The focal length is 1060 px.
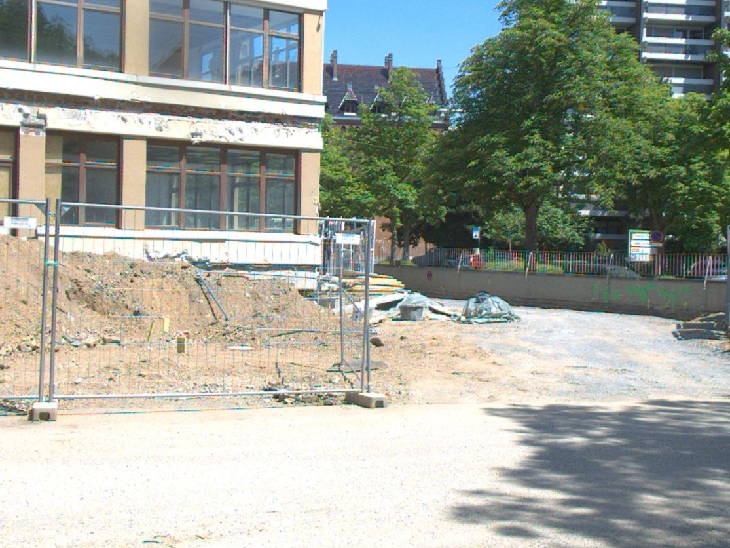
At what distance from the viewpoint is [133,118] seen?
30.3 meters

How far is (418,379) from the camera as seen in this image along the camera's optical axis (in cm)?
1415

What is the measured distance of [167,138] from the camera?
102 ft

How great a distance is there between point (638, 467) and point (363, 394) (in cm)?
397

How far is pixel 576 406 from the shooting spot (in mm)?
12124

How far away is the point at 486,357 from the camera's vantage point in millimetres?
17918

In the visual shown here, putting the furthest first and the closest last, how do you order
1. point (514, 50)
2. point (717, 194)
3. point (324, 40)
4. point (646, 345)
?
1. point (717, 194)
2. point (514, 50)
3. point (324, 40)
4. point (646, 345)

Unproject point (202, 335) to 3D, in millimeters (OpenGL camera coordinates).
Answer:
(-2951, -1071, -19233)

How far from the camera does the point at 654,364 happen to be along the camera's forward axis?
704 inches

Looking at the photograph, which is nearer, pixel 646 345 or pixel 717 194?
pixel 646 345

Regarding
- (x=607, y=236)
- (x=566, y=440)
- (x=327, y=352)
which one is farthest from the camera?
(x=607, y=236)

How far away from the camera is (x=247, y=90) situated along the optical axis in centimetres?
3216

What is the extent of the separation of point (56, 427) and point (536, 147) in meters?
33.7

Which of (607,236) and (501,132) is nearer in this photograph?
(501,132)

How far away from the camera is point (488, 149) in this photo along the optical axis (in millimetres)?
41778

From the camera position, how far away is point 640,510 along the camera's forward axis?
6824 mm

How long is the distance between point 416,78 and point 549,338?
3231 cm

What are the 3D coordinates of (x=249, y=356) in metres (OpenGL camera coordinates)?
(-1.81, -1.23, -16.59)

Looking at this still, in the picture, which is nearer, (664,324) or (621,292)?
(664,324)

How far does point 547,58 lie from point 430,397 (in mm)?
35302

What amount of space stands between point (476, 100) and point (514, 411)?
108 ft

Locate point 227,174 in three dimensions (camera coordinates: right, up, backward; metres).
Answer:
(-5.01, 3.44, -38.50)

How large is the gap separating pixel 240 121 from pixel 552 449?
24386 mm
